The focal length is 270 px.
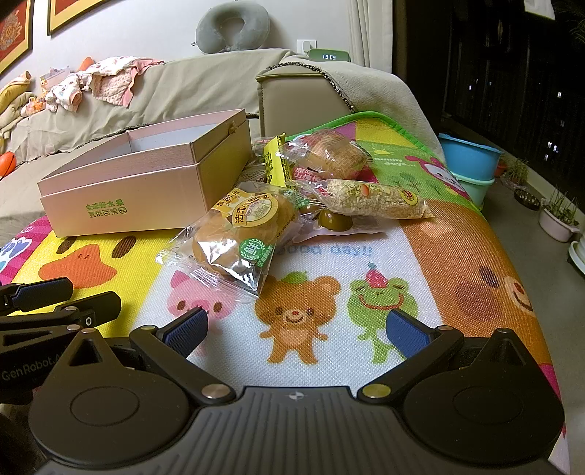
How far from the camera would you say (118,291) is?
0.168 meters

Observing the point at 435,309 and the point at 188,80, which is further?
the point at 188,80

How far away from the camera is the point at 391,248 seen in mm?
203

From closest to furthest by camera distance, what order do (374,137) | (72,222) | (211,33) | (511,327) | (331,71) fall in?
(511,327)
(72,222)
(331,71)
(374,137)
(211,33)

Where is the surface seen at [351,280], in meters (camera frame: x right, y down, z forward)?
(0.037, 0.024, 0.178)

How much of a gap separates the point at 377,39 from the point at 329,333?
0.815 metres

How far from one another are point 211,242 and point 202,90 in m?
0.983

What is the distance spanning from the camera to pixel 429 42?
564 millimetres

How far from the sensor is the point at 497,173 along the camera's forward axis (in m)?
1.707

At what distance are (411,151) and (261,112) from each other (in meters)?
0.259

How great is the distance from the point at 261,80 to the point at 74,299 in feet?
1.307

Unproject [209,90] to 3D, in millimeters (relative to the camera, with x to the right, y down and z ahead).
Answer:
(-330, -592, 885)

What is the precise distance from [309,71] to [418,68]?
1.590 feet

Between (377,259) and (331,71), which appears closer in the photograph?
(377,259)

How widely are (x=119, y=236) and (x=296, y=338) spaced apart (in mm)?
196

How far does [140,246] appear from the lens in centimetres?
20.9

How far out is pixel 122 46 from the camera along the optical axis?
2.885 feet

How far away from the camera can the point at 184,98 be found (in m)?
0.896

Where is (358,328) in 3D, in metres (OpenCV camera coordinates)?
(0.036, 0.048, 0.148)

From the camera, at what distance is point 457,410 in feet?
0.142

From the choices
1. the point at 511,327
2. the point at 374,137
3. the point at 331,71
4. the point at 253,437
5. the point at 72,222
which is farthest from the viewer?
the point at 374,137

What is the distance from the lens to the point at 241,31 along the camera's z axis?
0.855m

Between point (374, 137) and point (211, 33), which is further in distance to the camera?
point (211, 33)
